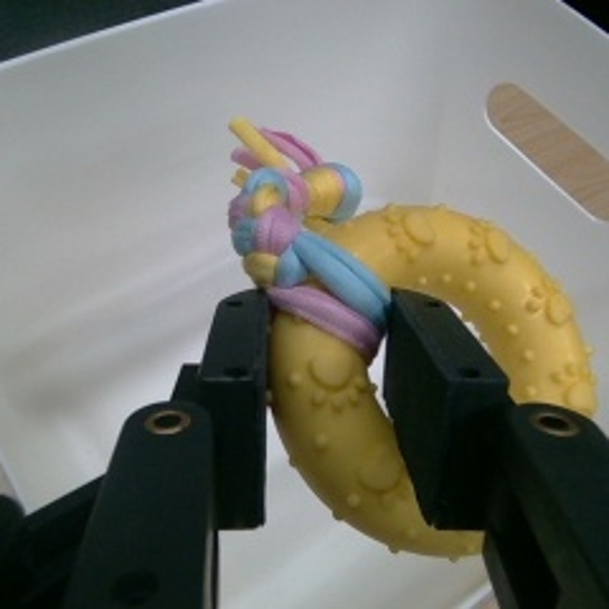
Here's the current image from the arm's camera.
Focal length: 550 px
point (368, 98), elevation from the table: 8.0 centimeters
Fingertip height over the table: 16.1 centimeters
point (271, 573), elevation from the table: 0.0 centimeters
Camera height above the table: 26.0 centimeters
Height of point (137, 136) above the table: 10.6 centimeters
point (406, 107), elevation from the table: 7.5 centimeters
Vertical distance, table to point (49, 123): 12.5 centimeters
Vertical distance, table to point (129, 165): 9.4 centimeters
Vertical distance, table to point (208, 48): 13.2 centimeters
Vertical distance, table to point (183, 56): 13.2 centimeters
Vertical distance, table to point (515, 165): 8.2 centimeters
